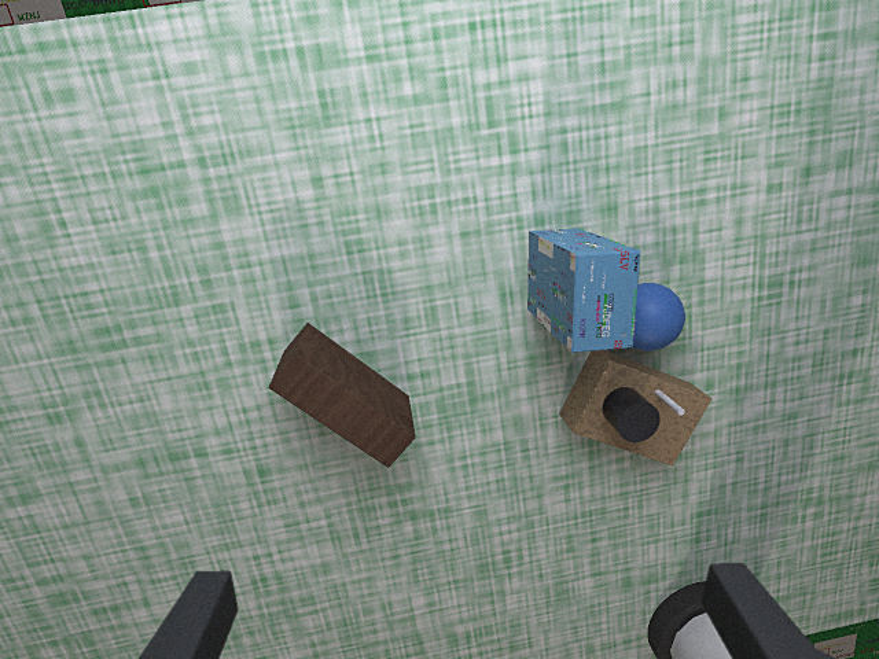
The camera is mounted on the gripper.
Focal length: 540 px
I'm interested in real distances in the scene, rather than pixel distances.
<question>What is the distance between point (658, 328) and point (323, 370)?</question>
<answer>Around 19.6cm.</answer>
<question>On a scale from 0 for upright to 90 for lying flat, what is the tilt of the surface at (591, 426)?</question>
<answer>Around 90 deg.</answer>
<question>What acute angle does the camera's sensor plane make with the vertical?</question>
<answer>Around 70 deg.</answer>
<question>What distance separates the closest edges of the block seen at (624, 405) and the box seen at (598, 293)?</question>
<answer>Around 3.3cm.</answer>
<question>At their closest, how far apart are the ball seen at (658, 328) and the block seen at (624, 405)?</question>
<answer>Around 1.2cm.</answer>
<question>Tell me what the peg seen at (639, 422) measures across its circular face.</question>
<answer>Around 2.7cm.</answer>
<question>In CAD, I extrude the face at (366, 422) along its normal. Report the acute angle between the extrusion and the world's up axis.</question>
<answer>Around 0 deg.</answer>
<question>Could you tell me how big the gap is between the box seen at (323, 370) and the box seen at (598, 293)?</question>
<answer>Around 9.7cm.</answer>
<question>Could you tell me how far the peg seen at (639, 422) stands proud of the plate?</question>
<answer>Around 2.3cm.</answer>
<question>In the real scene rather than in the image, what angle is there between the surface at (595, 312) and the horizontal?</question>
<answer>Around 0 deg.</answer>
